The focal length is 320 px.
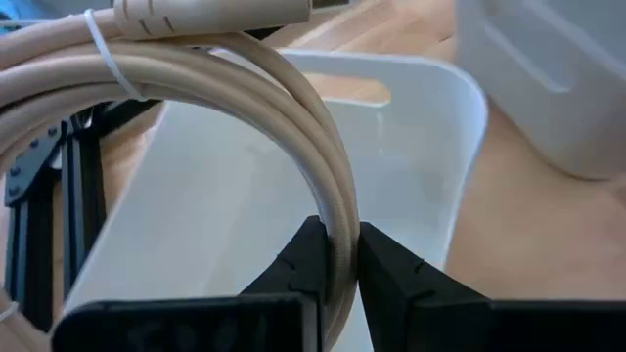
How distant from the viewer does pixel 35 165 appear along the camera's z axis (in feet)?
0.861

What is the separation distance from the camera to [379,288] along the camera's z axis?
7.6cm

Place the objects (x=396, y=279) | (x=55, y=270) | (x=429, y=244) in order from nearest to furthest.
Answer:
(x=396, y=279) < (x=429, y=244) < (x=55, y=270)

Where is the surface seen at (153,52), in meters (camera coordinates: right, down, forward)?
(-0.036, -0.028, 0.069)

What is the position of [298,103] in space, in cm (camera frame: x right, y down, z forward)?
(-0.4, -2.0, 8.1)

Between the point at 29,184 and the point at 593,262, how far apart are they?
15.17 inches

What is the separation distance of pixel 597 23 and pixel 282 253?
0.132 meters

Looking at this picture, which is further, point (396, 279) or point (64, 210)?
point (64, 210)

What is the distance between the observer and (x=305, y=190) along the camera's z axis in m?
0.205

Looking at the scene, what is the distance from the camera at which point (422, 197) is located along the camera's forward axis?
0.185 m

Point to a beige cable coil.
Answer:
[197, 89]

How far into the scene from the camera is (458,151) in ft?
0.615

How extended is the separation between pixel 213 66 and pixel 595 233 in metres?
0.189

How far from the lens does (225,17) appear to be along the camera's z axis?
6.6cm

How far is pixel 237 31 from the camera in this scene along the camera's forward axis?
70 millimetres

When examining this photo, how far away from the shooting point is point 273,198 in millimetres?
209

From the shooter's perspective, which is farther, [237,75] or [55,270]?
[55,270]

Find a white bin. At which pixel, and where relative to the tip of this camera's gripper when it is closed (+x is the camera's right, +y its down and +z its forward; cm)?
(294,186), offset (-2.4, -1.4, 9.8)

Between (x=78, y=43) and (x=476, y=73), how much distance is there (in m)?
0.200
